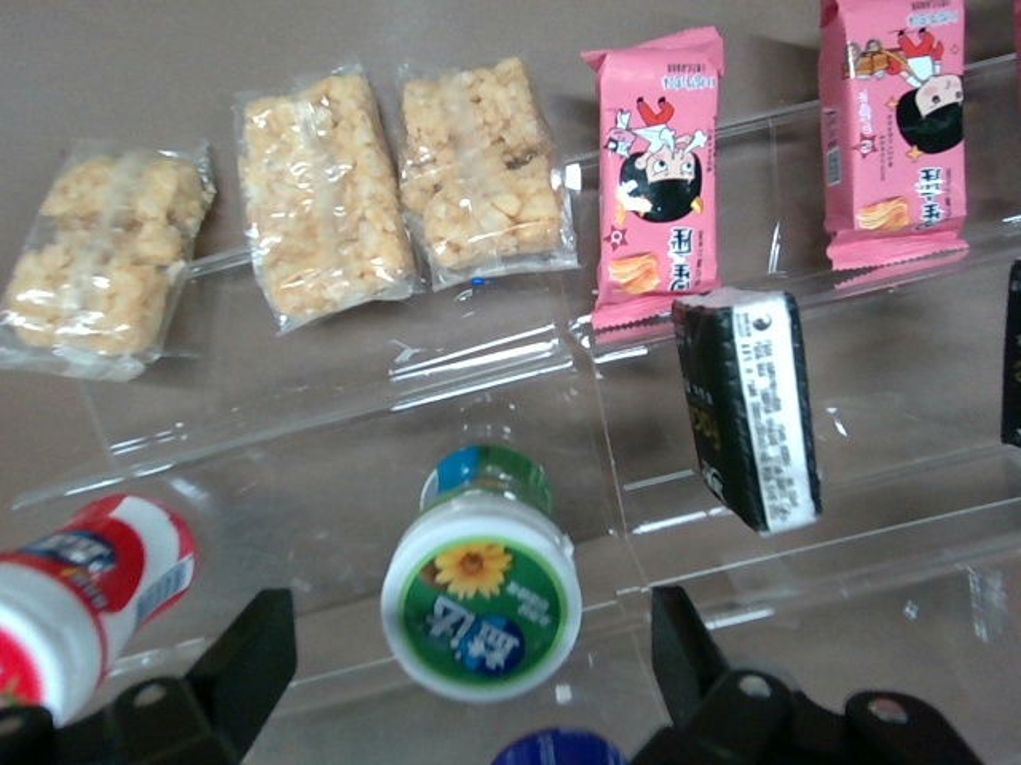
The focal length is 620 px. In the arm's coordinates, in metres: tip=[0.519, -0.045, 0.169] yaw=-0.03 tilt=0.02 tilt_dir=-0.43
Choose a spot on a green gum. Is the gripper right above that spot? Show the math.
Green gum: pixel (480, 595)
Where the gripper would land: (480, 580)
Gap right in the picture ≈ -0.001 m
Gap up in the picture ≈ -0.005 m
Picture right, in the arm's axes = (cos(yaw), sin(yaw)) = (cos(-0.03), sin(-0.03)) = (1.000, -0.030)
Picture up, in the arm's axes = (-sin(yaw), cos(yaw)) = (0.030, 1.000)
Move = gap right * picture right + gap up * picture up = -0.001 * (1.000, -0.030) + (-0.005) * (0.030, 1.000) = (-0.001, -0.005) m
Target = tip + move = (0.519, -0.045) + (-0.001, -0.005) = (0.518, -0.050) m
Distance to move = sqrt((-0.001)^2 + (-0.005)^2) = 0.005 m
Lined up (within 0.02 m)? 0.005 < 0.02, so yes
